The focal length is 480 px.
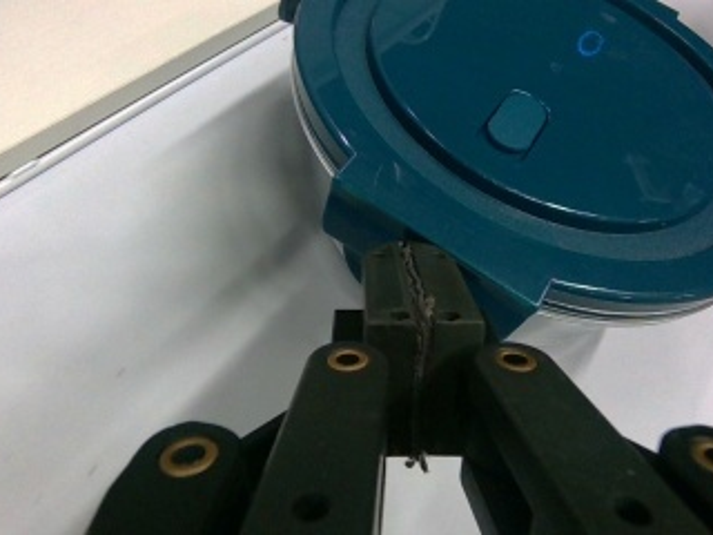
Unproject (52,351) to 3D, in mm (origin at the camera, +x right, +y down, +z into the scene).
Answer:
(-86, 24, 135)

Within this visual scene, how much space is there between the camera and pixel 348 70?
12.0cm

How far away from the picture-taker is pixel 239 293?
0.156m

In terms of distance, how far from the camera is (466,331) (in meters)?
0.071

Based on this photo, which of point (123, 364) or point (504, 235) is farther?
point (123, 364)

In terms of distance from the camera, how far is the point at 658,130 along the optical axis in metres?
0.133

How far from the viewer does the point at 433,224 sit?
0.100m

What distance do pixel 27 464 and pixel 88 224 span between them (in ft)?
0.243

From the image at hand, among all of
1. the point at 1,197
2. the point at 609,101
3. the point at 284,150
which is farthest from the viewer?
the point at 284,150

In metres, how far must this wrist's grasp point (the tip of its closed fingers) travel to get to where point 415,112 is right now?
0.043

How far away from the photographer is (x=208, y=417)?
0.135 m

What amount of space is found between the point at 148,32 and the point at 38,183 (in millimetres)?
75

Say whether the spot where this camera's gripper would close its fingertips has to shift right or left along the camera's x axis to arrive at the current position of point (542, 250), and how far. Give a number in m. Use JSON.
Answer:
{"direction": "right", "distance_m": 0.029}

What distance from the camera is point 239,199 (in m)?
0.175

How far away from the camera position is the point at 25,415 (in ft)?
0.413

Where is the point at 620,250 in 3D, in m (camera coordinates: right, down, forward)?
(0.059, -0.004, 0.107)

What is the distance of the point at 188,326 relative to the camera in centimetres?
14.7

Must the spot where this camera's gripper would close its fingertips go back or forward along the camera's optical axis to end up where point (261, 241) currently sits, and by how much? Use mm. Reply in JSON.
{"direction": "forward", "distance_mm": 55}

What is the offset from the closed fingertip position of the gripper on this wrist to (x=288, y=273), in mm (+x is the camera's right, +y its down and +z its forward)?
(-34, -5, 51)

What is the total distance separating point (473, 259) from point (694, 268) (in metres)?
0.053

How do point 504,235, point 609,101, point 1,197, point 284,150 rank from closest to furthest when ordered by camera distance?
1. point 504,235
2. point 609,101
3. point 1,197
4. point 284,150

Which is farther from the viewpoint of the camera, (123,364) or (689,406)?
(689,406)

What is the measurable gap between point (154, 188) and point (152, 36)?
2.63 inches

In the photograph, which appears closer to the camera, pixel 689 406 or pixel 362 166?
pixel 362 166

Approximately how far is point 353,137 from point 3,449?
11.7 cm

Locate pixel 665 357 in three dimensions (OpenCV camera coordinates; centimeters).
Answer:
(11.3, 3.3, 17.6)

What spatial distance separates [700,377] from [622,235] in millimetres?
103
